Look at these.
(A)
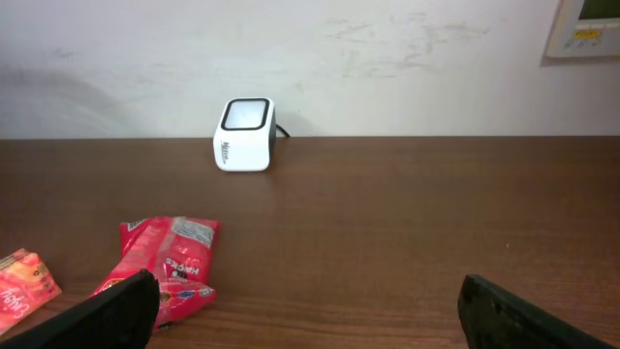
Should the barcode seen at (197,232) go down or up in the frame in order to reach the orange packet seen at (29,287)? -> down
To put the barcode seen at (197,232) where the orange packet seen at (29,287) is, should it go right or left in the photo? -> left
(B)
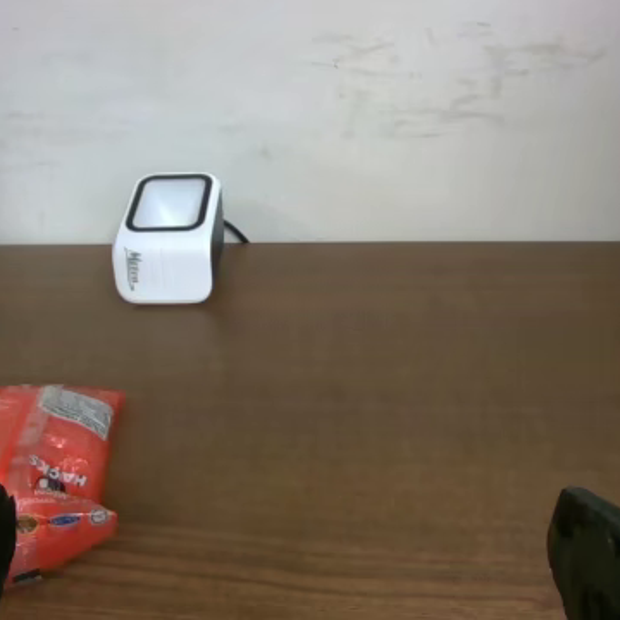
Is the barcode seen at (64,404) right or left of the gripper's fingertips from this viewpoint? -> left
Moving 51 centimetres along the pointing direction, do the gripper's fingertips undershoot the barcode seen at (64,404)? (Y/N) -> N
